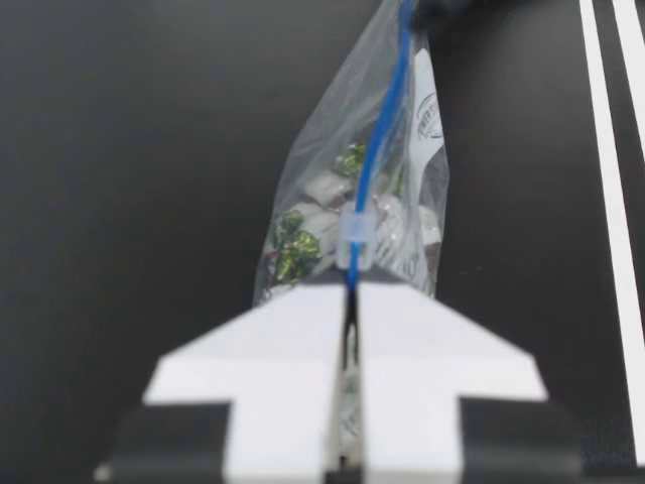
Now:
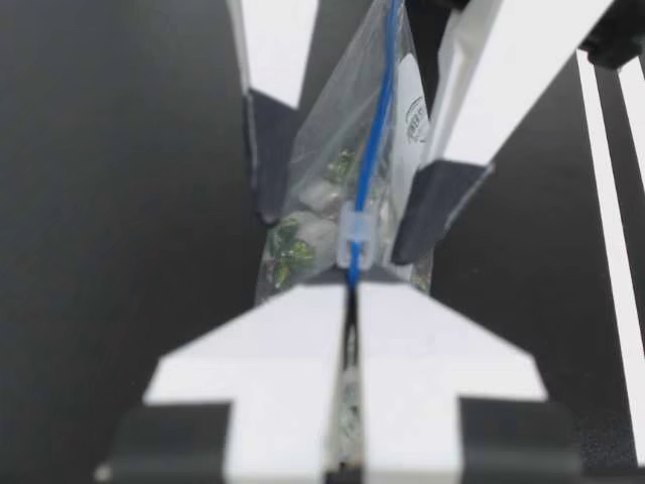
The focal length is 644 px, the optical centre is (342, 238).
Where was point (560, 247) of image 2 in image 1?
[563, 246]
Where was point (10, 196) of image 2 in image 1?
[11, 182]
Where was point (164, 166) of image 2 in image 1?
[167, 156]
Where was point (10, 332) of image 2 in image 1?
[9, 319]
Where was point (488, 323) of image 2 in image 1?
[490, 320]
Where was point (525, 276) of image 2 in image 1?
[528, 275]
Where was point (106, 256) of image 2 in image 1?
[107, 245]
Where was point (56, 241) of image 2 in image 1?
[57, 228]
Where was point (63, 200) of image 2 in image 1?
[65, 187]
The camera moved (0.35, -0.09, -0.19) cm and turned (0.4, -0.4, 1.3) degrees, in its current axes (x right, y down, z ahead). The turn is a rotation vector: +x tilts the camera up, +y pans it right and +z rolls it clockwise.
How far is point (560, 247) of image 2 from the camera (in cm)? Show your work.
In image 1: (563, 246)
Lens distortion: small
With the camera's turn undone = (563, 246) rotated by (-0.4, 0.4, -1.3) degrees = (568, 245)
Parallax in x = 568 - 560 = 8 px, too small to triangulate
Depth ~ 34.1 cm
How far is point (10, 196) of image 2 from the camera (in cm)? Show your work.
In image 1: (11, 182)
Lens distortion: small
With the camera's turn undone = (11, 182) rotated by (-0.4, 0.4, -1.3) degrees = (16, 194)
Parallax in x = 16 - 10 = 6 px, too small to triangulate
Depth ~ 33.5 cm
